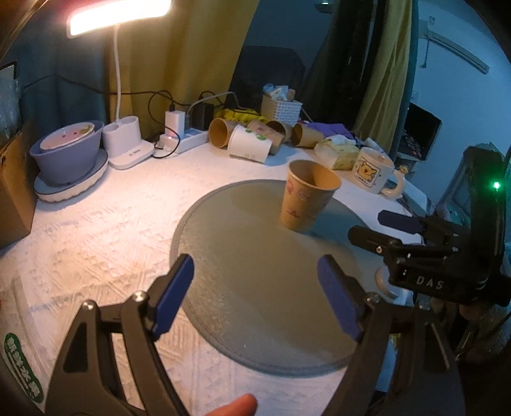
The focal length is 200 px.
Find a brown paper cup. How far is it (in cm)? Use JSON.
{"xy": [309, 188], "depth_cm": 21.4}
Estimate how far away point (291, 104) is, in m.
0.521
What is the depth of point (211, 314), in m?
0.160
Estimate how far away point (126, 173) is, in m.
0.304
